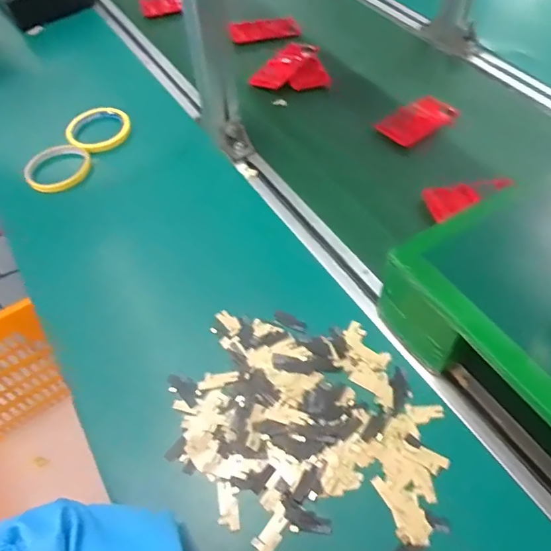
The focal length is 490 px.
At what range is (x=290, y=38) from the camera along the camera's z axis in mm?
829

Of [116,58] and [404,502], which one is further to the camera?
[116,58]

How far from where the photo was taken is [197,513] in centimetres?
41.6

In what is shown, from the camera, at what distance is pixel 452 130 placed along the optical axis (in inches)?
27.05

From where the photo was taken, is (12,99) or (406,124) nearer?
(406,124)

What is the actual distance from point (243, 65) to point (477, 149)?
0.40 m

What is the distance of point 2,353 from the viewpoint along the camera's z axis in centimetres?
99.9

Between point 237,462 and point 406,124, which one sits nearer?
point 237,462

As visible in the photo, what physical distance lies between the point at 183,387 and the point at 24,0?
81.9 cm

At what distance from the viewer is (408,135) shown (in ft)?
2.18

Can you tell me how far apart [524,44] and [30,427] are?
1413mm

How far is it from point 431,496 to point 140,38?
820 millimetres

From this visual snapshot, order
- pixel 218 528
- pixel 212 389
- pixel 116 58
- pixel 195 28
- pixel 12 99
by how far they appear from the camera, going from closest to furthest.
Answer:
1. pixel 218 528
2. pixel 212 389
3. pixel 195 28
4. pixel 12 99
5. pixel 116 58

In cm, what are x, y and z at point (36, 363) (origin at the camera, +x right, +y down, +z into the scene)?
(-54.0, 19.9, 109.6)

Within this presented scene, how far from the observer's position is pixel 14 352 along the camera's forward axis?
1017 millimetres

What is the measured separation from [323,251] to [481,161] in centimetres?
27.8

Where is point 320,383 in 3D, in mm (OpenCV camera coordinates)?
(43, 105, 471)

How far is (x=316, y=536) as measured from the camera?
0.40 meters

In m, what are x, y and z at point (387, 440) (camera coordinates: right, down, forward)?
(0.102, 0.150, 0.441)

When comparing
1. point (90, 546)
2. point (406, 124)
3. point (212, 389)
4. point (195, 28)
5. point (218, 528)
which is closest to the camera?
point (90, 546)

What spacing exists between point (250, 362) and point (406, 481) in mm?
179

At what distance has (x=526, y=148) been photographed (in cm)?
64.7

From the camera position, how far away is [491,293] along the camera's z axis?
0.68 metres
